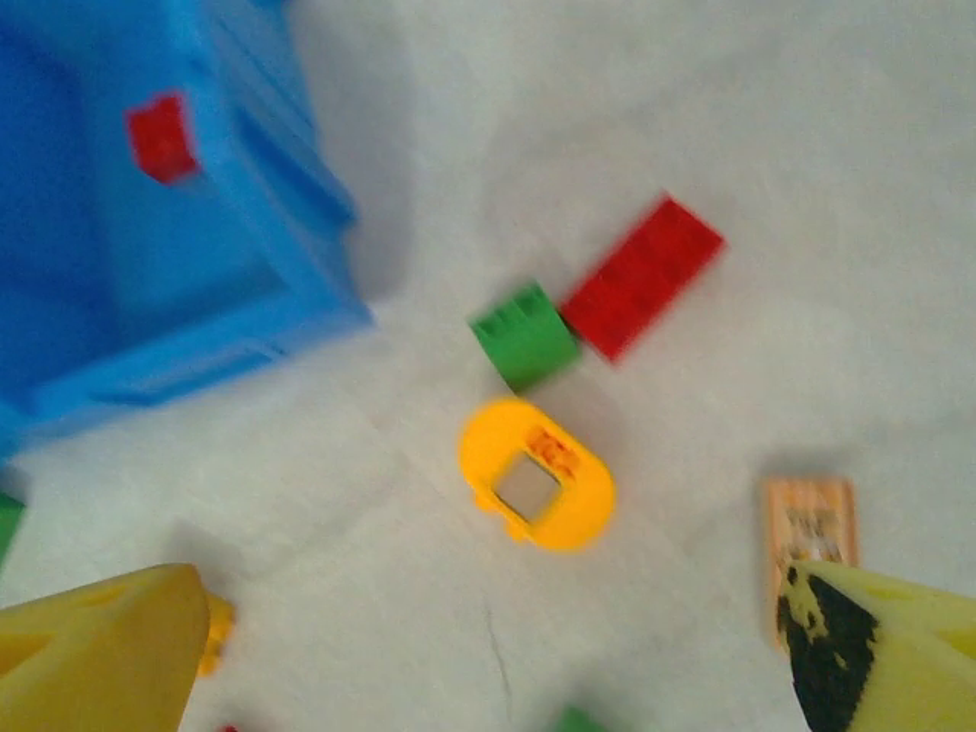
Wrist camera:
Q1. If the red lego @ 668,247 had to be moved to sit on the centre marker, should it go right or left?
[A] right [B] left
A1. B

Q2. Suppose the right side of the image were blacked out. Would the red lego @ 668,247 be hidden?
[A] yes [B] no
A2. A

